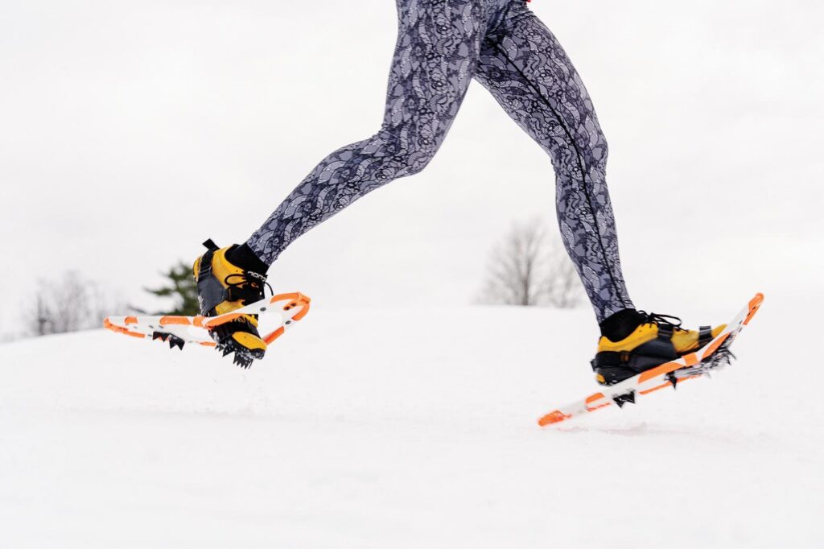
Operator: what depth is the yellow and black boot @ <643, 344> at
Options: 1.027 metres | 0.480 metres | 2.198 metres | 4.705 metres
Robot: 2.198 metres
